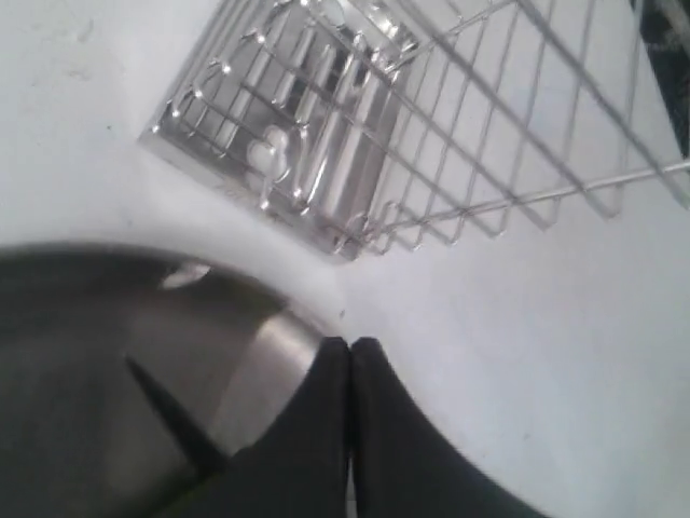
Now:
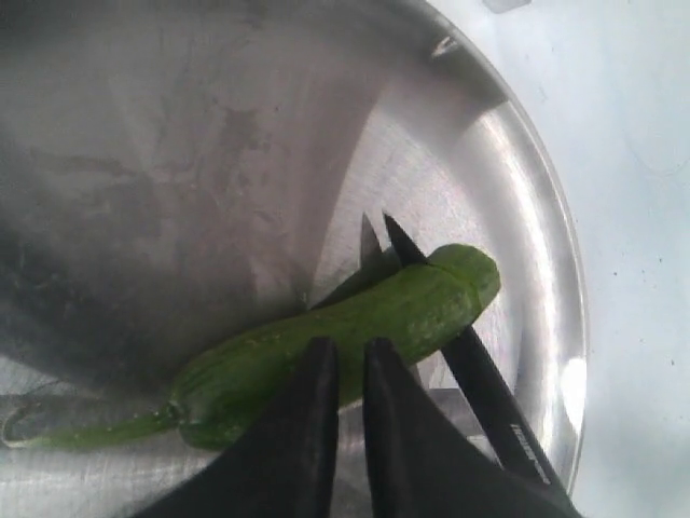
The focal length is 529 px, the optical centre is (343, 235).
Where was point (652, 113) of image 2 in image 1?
[486, 317]
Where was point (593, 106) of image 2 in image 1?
[433, 318]
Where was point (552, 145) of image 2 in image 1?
[401, 354]
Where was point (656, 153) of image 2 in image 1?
[496, 349]
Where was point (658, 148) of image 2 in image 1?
[497, 344]
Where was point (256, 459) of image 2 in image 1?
on the gripper
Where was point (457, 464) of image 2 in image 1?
on the gripper
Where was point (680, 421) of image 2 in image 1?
out of view
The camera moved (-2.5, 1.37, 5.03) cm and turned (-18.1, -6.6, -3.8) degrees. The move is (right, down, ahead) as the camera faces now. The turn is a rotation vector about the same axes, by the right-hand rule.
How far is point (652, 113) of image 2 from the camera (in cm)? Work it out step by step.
In image 1: (486, 317)
Lens distortion: small
Corrected for the turn = (486, 317) rotated by (18.1, 6.6, 3.8) degrees = (554, 160)
Disparity in x = 554 - 652 = -98 px
Pixels from centre = 554 - 343 = 211 px
Depth = (focal length * move right - pixels from centre * move ahead) / disparity = (529 * (-2.5) - 211 * 5.03) / (-98) = (-1322.5 - 1061.33) / (-98) = -2383.83 / (-98) = 24.3 cm
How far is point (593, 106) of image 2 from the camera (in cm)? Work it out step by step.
In image 1: (433, 318)
Lens distortion: small
Corrected for the turn = (433, 318) rotated by (18.1, 6.6, 3.8) degrees = (497, 157)
Disparity in x = 497 - 593 = -96 px
Pixels from centre = 497 - 343 = 154 px
Depth = (focal length * move right - pixels from centre * move ahead) / disparity = (529 * (-2.5) - 154 * 5.03) / (-96) = (-1322.5 - 774.62) / (-96) = -2097.12 / (-96) = 21.8 cm
